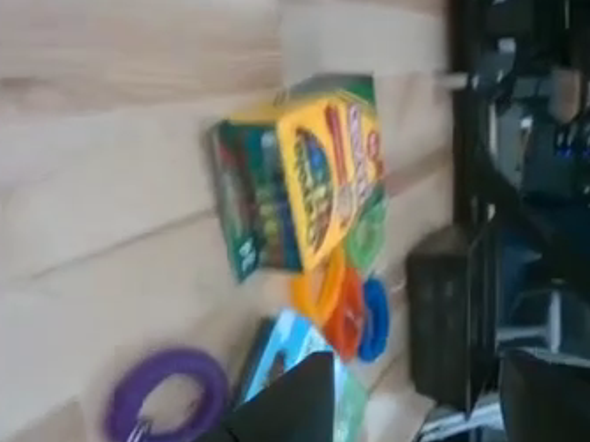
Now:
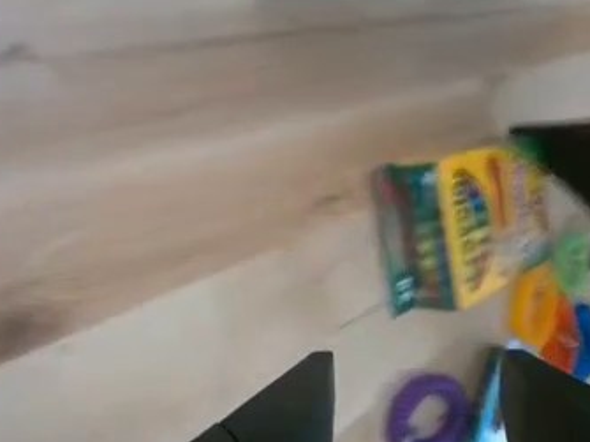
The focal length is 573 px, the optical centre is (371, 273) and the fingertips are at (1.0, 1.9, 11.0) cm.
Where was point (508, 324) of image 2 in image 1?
[289, 294]
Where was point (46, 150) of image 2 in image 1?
out of view
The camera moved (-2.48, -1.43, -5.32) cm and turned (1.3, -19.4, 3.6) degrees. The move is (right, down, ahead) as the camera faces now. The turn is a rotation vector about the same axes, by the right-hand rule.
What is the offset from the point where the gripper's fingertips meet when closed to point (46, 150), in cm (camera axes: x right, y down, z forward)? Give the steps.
In image 1: out of view, so can't triangulate
Depth by eye ≈ 16.0 cm
Right of the camera = (x - centre x) · depth / focal length = (46 - 371) · 16.0 / 573 = -9.1 cm
Down from the camera = (y - centre y) · depth / focal length = (150 - 273) · 16.0 / 573 = -3.4 cm
From the fingertips = (right, down, depth) - fingertips = (-9.1, -3.4, 16.0) - (1.0, 1.9, 11.0) = (-10.1, -5.3, 5.0) cm
Would closing now pinch that exact spot? no
